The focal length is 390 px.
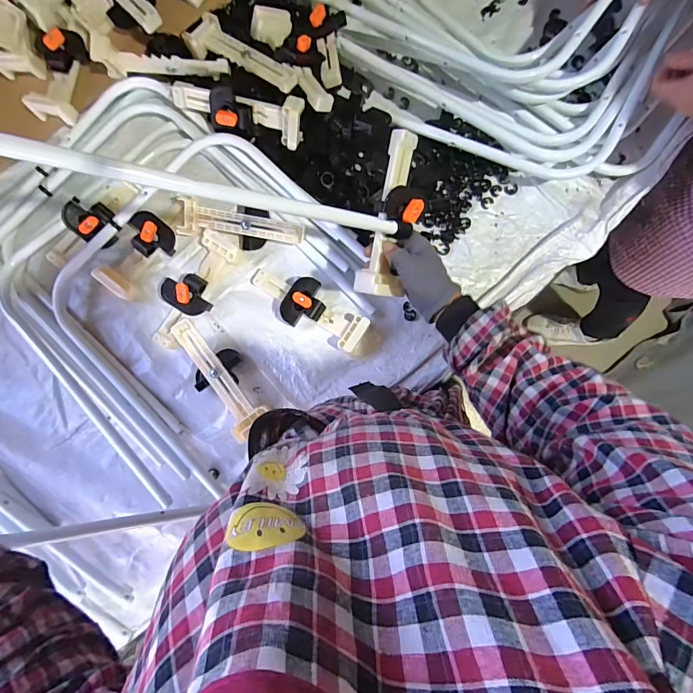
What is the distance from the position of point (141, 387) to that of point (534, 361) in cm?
56.4

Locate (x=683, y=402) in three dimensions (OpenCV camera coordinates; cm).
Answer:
(114.1, 19.1, 132.5)

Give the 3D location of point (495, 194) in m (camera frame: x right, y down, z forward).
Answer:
(0.249, -0.253, 0.653)

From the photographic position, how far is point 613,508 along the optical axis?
0.217 m

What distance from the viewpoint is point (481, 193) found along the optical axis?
650 mm

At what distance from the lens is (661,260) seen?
0.756 meters

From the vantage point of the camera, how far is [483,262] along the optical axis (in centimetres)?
64.1

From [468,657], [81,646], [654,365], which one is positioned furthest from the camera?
[654,365]

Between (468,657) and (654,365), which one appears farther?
(654,365)

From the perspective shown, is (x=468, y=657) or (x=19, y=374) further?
(x=19, y=374)

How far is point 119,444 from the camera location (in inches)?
23.07

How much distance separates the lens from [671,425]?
296 mm

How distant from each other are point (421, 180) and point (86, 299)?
59.3cm

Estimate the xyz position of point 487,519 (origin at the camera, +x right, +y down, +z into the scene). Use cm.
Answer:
(6.4, 7.8, 17.7)

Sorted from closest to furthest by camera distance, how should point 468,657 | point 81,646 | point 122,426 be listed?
1. point 468,657
2. point 81,646
3. point 122,426

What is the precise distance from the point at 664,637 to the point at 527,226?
622mm

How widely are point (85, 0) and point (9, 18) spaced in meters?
0.117

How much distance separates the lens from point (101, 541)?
59.1cm

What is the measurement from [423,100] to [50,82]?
0.623 m

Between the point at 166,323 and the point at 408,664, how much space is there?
1.957 feet

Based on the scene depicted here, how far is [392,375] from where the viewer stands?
0.602 m

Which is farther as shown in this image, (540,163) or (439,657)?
(540,163)

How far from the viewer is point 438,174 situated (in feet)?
2.142
